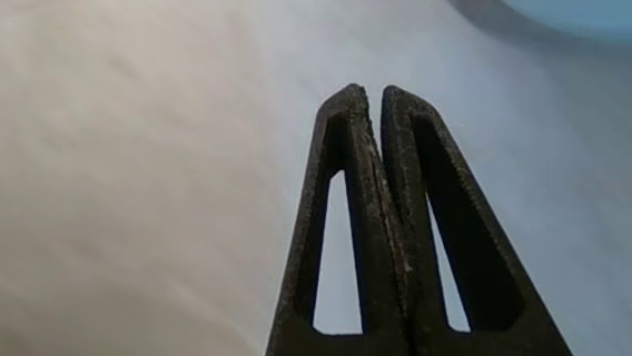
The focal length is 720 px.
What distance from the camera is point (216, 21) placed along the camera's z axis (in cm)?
68.9

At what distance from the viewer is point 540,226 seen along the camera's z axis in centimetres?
71.2

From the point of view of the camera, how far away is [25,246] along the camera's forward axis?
66.7 centimetres

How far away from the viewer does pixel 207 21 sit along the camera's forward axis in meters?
0.688

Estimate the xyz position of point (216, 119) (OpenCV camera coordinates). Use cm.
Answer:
(-9.6, -5.7, 68.7)

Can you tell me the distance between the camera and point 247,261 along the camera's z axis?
688 millimetres

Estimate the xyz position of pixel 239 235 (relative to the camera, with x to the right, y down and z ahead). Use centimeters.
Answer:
(-7.3, 5.3, 68.8)

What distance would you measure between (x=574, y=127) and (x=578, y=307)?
18.0 centimetres

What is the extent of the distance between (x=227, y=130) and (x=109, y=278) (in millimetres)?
177

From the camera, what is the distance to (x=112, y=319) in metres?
0.673

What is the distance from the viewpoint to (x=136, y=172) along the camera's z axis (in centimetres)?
67.9

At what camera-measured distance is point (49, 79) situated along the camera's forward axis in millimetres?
672

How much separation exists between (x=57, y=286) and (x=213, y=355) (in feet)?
0.519

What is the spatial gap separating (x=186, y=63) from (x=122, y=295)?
0.743ft

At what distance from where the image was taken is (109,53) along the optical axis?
0.678 metres

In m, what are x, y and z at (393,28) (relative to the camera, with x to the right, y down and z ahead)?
(0.077, -0.150, 0.707)

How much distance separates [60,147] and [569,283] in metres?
0.511

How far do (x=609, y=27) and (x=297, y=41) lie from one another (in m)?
0.285
